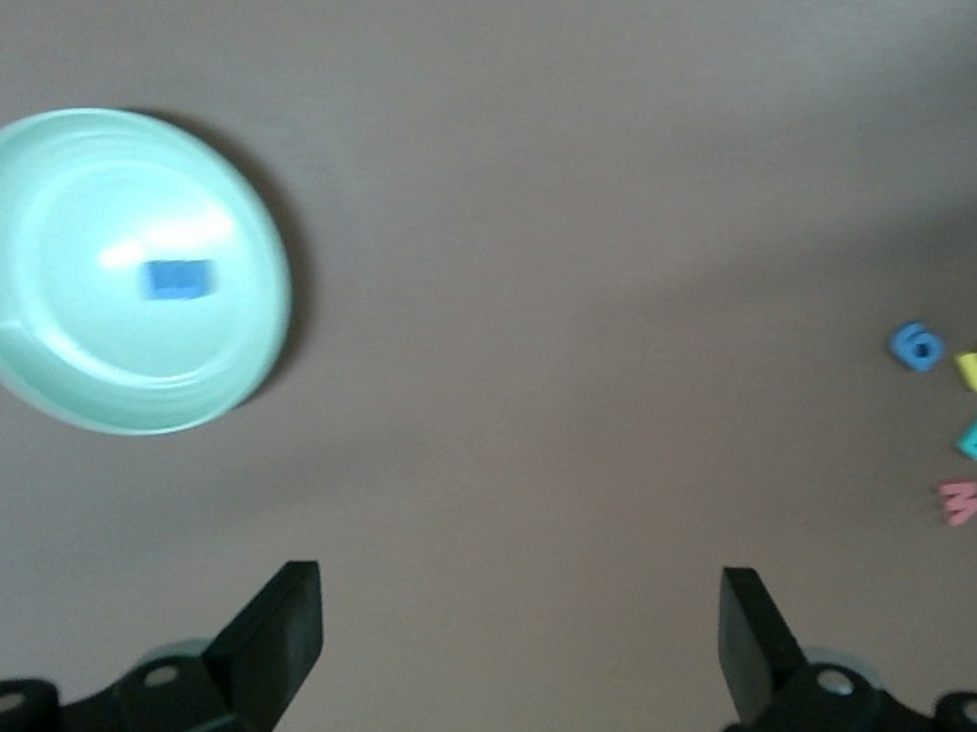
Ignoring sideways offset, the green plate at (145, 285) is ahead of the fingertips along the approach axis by 26.9 cm.
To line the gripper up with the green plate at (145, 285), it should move 25.6 cm to the left and 7.6 cm up.
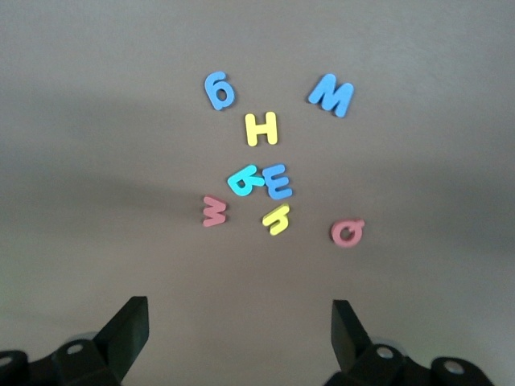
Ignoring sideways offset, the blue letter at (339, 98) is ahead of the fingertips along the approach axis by 14.8 cm.
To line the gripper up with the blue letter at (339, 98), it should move 8.6 cm to the right and 14.4 cm up.
